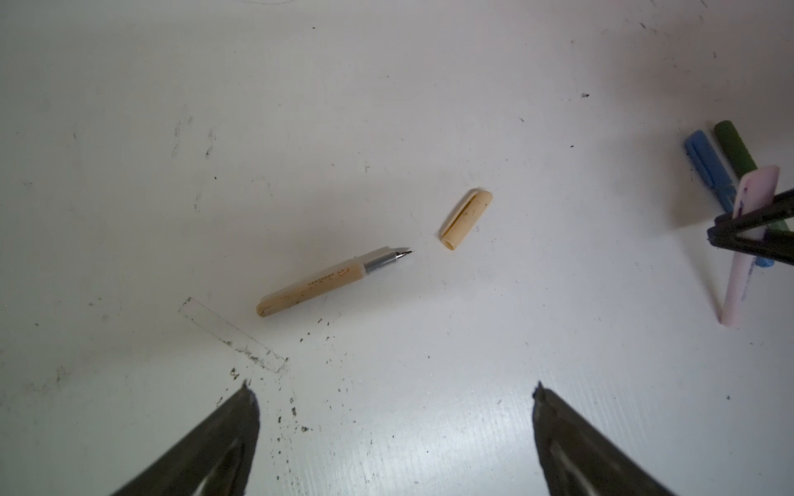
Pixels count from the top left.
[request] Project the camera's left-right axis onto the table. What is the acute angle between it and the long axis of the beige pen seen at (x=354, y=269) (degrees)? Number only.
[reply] 21
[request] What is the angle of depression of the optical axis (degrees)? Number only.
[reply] 77
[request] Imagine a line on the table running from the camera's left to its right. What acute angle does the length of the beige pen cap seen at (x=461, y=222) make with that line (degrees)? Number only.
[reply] 48
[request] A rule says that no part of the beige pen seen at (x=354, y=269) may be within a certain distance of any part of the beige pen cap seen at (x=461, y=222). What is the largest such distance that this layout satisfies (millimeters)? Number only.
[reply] 29
